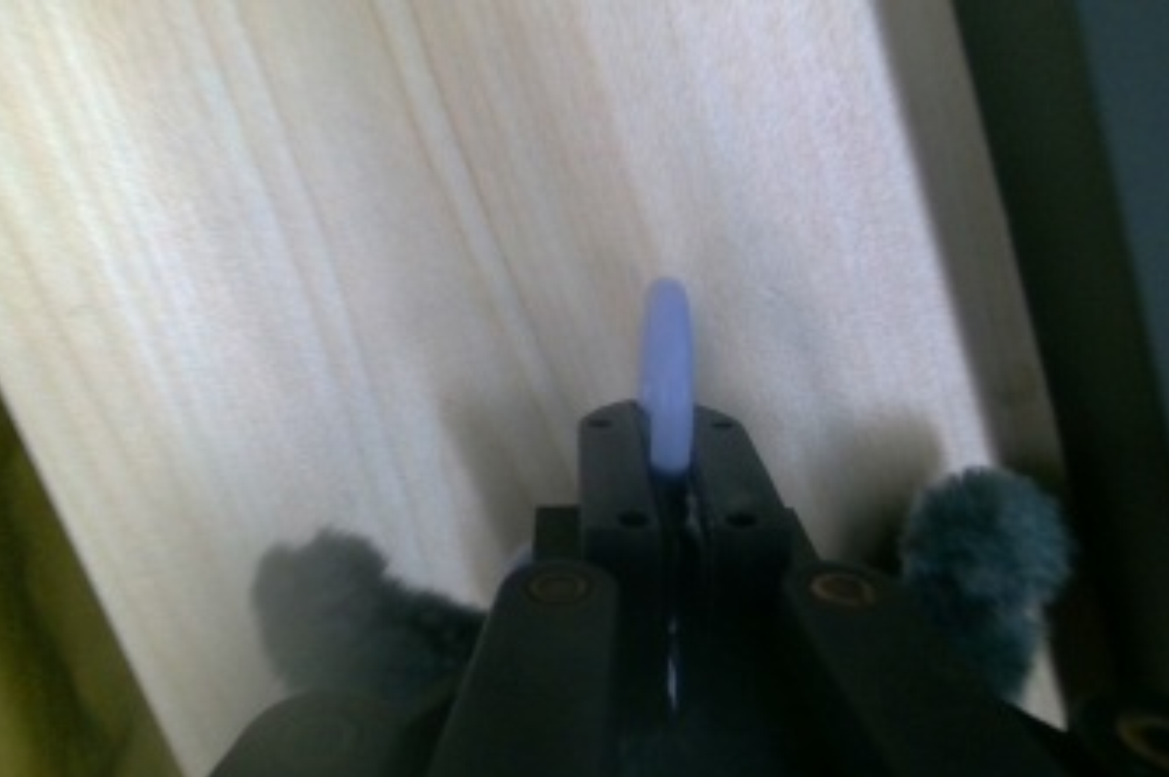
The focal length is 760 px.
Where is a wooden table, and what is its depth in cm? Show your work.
Location: (369, 264)
Edges: (4, 397), (964, 67)
Span in the image = sqrt((964 - 4)^2 + (397 - 67)^2) = 1015 px
Physical span: about 15.3 cm
Distance from the camera = focal length * physical span / span in the image = 760 * 15.3 / 1015 = 11.5 cm
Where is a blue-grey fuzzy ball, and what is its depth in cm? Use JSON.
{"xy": [988, 554], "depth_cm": 7.9}
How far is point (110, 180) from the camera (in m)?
0.115
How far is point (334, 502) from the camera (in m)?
0.123
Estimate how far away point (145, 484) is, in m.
0.126
